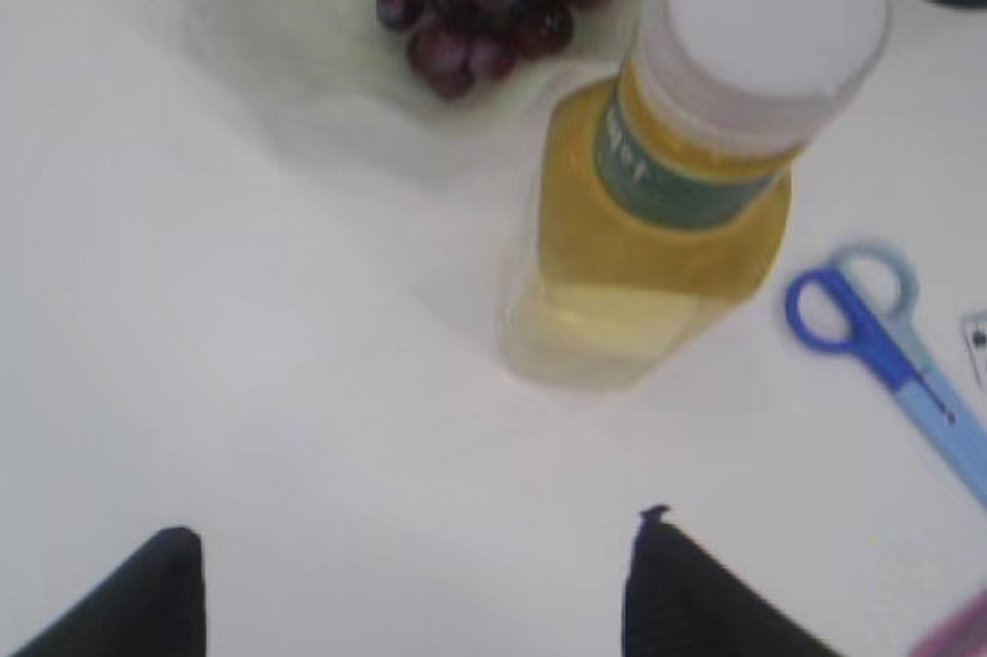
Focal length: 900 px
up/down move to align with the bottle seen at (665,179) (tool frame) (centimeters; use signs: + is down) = -4.0
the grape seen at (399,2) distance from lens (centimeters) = 35.1
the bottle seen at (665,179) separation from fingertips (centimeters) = 10.2
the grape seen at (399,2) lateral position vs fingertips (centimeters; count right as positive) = -0.3
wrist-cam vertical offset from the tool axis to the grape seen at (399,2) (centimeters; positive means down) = -7.2
